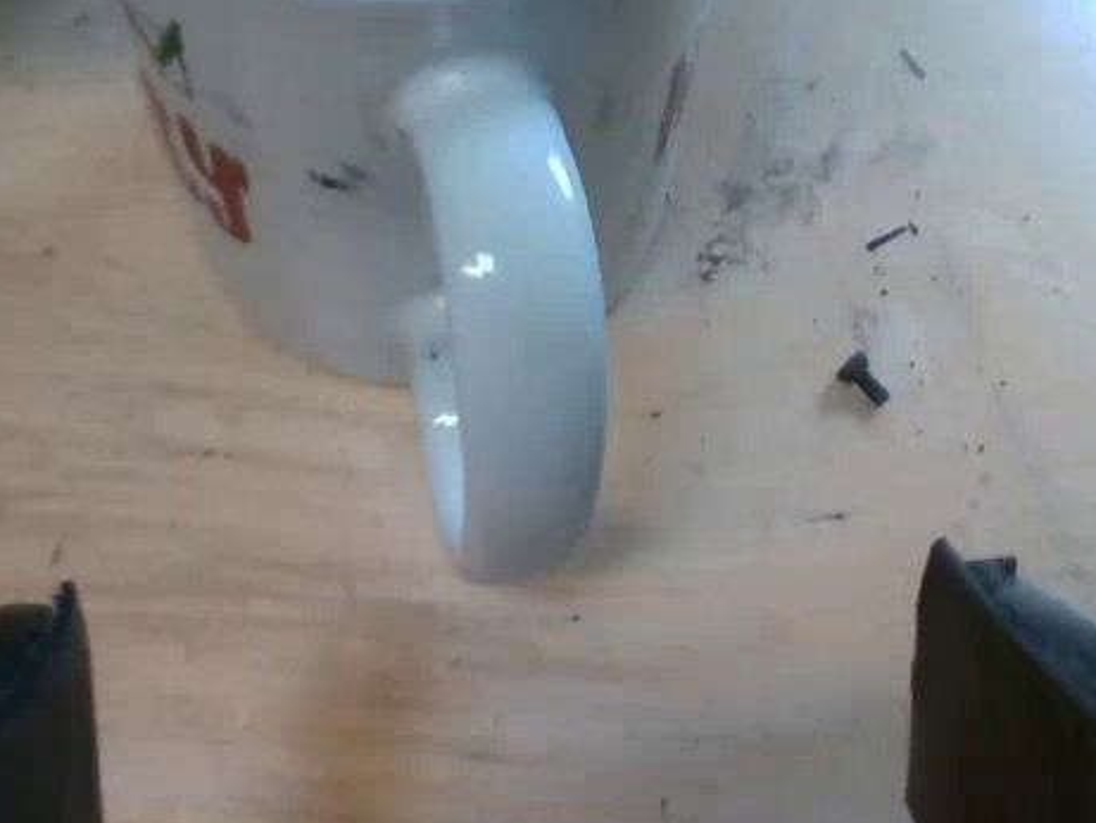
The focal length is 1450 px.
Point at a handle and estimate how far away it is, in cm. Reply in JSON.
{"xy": [507, 327], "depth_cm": 15.3}
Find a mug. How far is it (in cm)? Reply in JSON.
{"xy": [305, 148], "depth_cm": 17.6}
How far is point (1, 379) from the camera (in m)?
0.23
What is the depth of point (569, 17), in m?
0.16
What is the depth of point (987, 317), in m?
0.24
